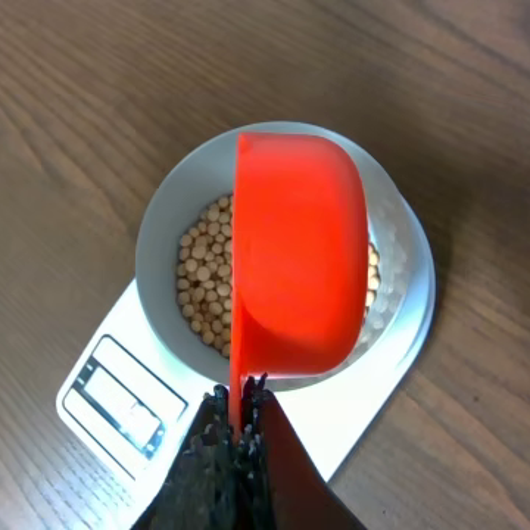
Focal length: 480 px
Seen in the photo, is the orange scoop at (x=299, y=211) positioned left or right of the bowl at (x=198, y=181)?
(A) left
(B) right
B
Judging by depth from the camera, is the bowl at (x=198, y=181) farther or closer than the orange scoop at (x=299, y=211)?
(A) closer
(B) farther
B
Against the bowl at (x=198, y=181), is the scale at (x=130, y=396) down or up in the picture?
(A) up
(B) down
B
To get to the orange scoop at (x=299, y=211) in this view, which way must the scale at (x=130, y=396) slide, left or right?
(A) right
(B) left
A
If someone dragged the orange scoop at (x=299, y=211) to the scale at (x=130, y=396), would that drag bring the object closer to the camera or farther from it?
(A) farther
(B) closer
A
